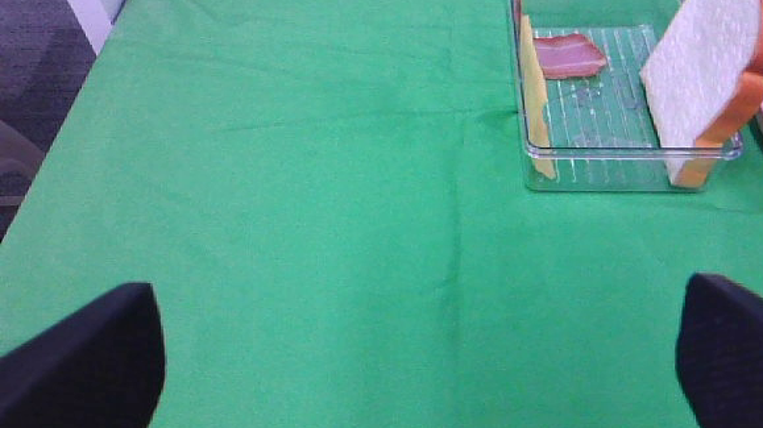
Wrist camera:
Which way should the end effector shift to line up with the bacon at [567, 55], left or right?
right

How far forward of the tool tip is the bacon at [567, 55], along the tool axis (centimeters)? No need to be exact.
41

